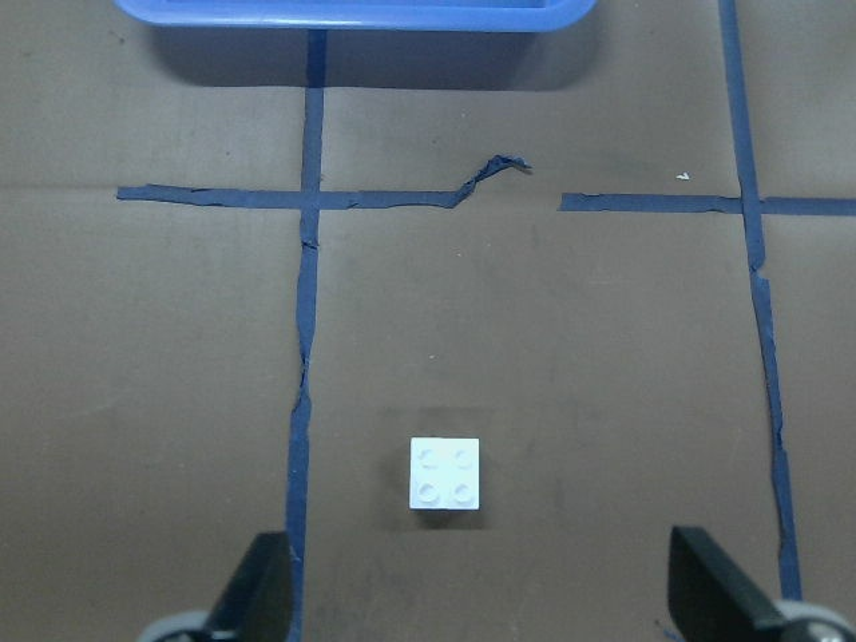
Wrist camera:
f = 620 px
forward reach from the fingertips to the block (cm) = 12.3
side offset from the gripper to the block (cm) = left by 0.6
